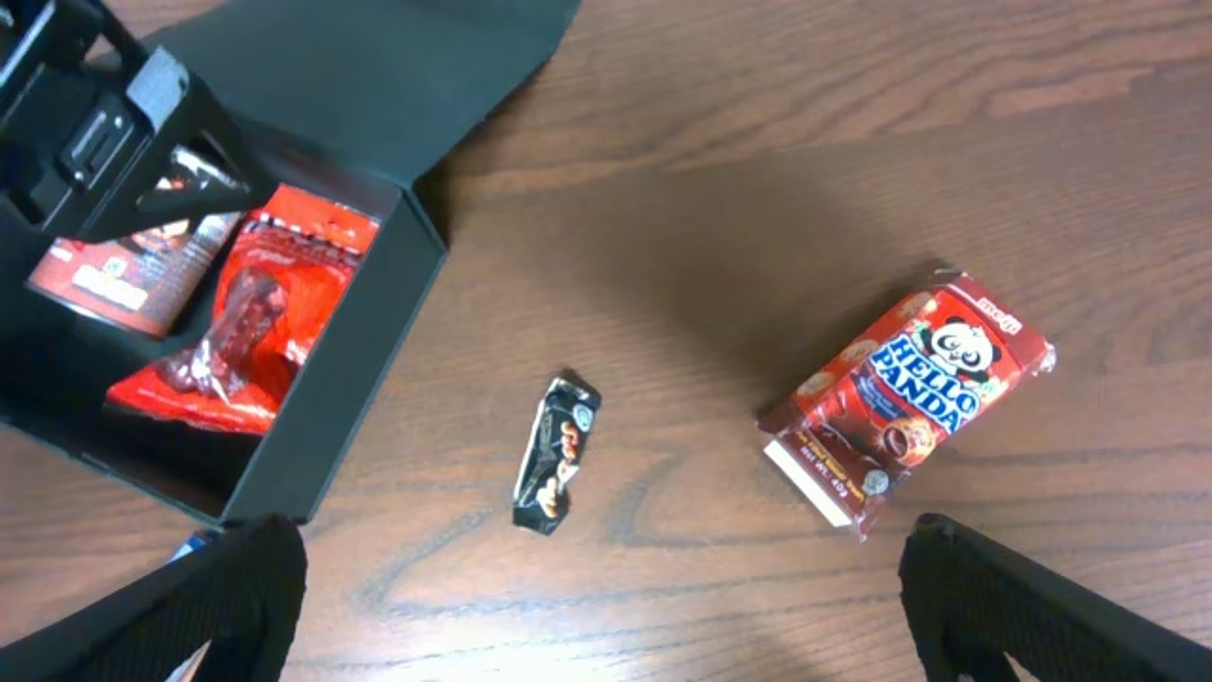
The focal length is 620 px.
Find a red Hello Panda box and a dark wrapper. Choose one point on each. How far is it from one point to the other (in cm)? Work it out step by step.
Red Hello Panda box: at (909, 398), depth: about 31.0 cm
Dark wrapper: at (559, 451), depth: about 32.7 cm
Difference in the image plane: about 18.1 cm
Depth difference = 32.7 - 31.0 = 1.7 cm
Total distance = sqrt(difference in the image plane^2 + depth difference^2) = sqrt(18.1^2 + 1.7^2) = 18.2 cm
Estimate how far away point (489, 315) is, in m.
0.374
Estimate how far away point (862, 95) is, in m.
0.412
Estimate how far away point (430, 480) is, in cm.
34.8
